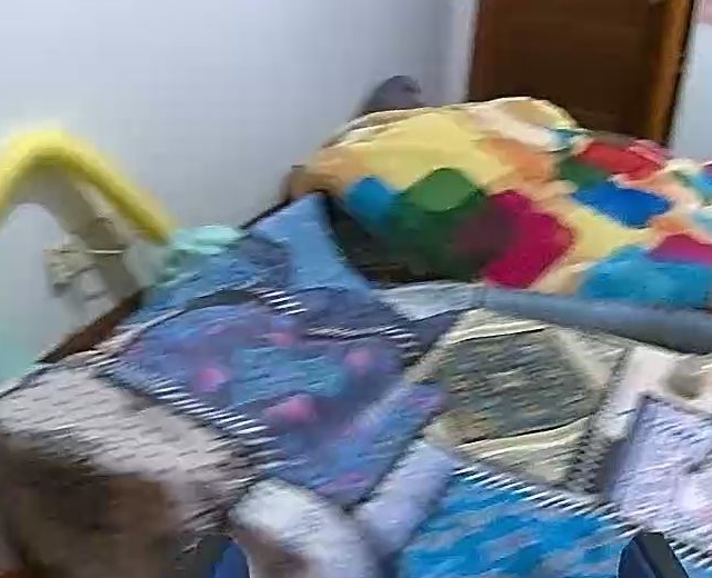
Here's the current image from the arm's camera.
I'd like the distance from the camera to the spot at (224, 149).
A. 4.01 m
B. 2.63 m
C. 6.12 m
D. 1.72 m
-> D
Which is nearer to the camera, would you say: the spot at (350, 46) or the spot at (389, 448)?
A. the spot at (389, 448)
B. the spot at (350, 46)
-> A
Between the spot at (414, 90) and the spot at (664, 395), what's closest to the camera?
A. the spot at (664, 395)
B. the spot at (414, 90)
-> A
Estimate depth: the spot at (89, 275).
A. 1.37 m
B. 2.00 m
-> A
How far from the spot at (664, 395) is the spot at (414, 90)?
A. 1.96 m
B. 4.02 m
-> A
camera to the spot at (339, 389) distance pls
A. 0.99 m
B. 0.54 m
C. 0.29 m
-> B
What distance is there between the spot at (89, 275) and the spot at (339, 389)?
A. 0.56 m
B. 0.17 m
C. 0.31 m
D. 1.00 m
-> D
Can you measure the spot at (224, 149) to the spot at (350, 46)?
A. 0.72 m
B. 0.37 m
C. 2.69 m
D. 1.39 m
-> A
